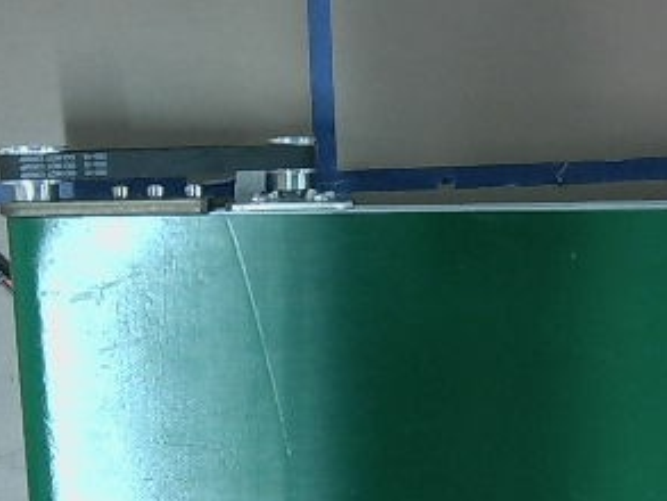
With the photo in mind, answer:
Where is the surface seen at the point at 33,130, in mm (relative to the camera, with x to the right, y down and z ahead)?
(-134, -53, 473)

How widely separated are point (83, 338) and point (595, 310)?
0.20 metres

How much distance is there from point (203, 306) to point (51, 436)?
8.1cm

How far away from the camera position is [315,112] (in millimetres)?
472

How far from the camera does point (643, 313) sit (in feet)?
1.34

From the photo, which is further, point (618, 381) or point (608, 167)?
point (608, 167)

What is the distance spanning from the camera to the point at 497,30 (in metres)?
0.47

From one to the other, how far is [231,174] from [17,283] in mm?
95

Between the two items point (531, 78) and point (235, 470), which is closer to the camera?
point (235, 470)

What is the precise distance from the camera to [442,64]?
47.1 cm

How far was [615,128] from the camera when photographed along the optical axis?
475 mm

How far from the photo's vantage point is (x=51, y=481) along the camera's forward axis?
41.7 cm

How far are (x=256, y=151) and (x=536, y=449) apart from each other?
16.4 centimetres

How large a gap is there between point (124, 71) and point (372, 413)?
0.19 meters

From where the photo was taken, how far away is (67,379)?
41.2 cm

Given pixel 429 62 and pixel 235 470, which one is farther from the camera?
pixel 429 62

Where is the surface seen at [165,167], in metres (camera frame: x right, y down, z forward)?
(-0.066, -0.033, 0.418)

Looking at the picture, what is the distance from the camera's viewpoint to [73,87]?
0.47 meters

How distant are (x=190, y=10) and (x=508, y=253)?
177 mm

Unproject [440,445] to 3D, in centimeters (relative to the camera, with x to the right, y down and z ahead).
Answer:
(4.3, 7.7, 41.6)

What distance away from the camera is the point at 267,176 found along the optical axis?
17.10 inches
